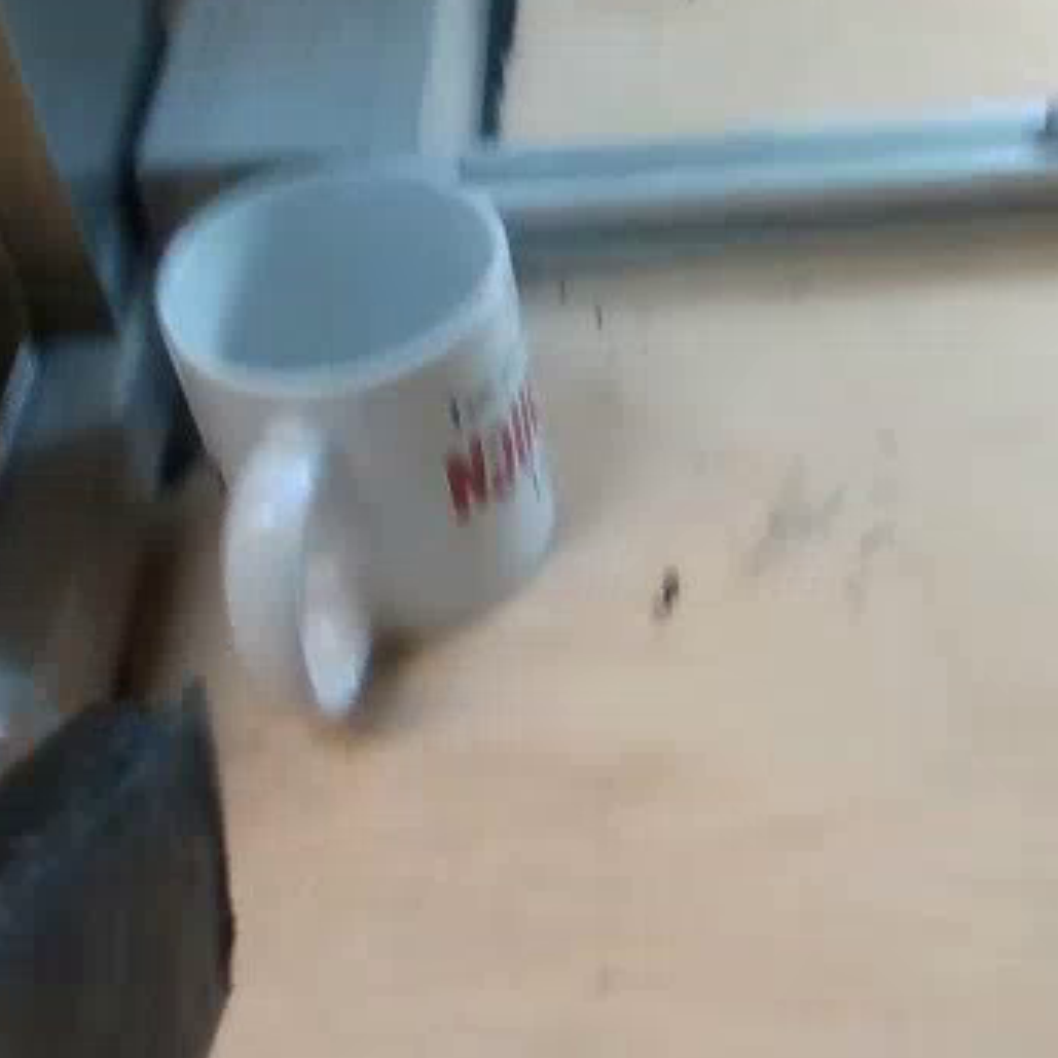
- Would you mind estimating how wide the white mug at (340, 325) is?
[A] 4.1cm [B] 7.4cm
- B
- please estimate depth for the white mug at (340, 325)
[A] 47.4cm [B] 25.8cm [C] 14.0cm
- A
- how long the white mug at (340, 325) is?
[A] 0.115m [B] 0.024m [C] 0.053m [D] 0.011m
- A
